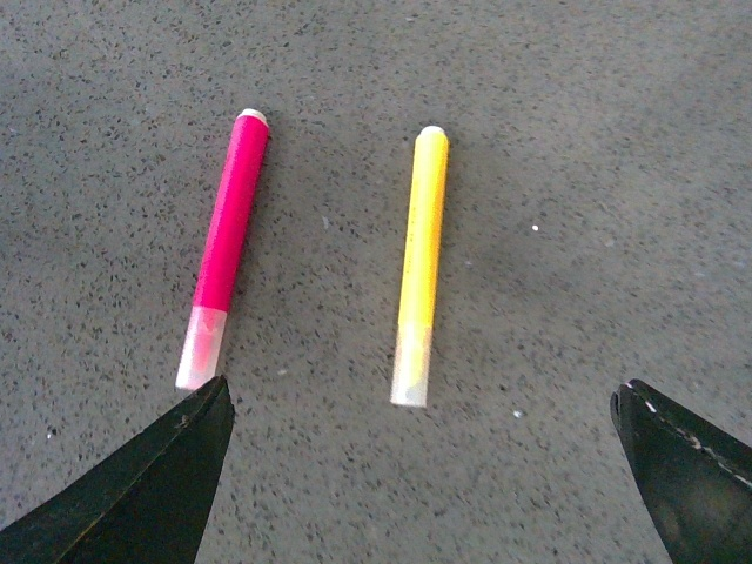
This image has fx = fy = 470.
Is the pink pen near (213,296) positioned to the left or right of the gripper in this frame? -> For the pink pen, it's left.
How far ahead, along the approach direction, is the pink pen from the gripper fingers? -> The pink pen is 97 mm ahead.
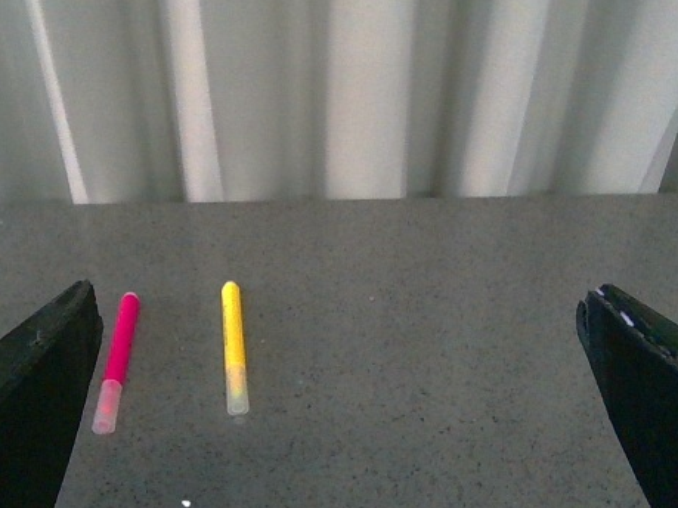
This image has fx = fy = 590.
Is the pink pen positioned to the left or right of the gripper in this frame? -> For the pink pen, it's left.
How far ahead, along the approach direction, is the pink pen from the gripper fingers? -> The pink pen is 231 mm ahead.
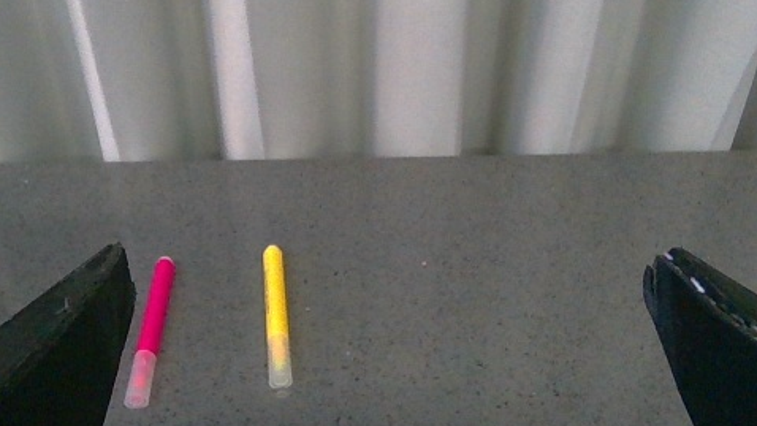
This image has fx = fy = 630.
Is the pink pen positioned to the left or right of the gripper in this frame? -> For the pink pen, it's left.
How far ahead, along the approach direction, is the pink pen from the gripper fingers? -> The pink pen is 231 mm ahead.
